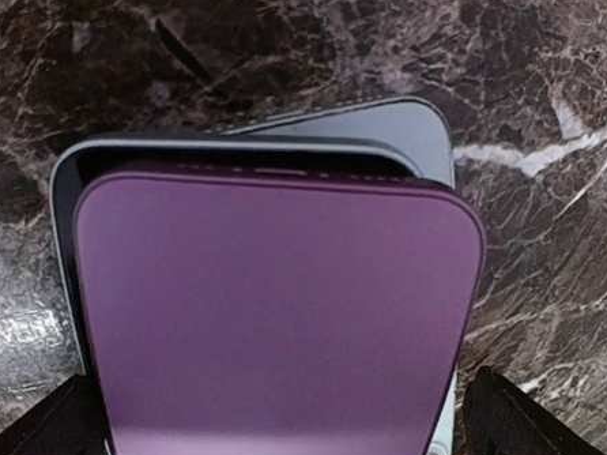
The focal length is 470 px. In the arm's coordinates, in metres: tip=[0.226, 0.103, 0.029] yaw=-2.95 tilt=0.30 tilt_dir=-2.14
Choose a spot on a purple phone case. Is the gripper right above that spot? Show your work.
Purple phone case: at (276, 318)
Going straight down, the gripper lands at: (285, 407)
Gap right in the image ≈ -0.004 m
Gap up in the image ≈ 0.029 m
Image right, in the arm's axes = (cos(yaw), sin(yaw)) = (cos(-2.95), sin(-2.95)) = (-0.982, -0.190)
Image up, in the arm's axes = (-sin(yaw), cos(yaw)) = (0.190, -0.982)
Move = gap right × image right + gap up × image up = -0.004 × (-0.982, -0.190) + 0.029 × (0.190, -0.982) = (0.009, -0.028) m
Goal = tip + move = (0.226, 0.103) + (0.009, -0.028) = (0.235, 0.075) m
Distance to move = √(0.009² + (-0.028)²) = 0.029 m
Lined up (within 0.02 m)? 0.029 ≥ 0.02, so no
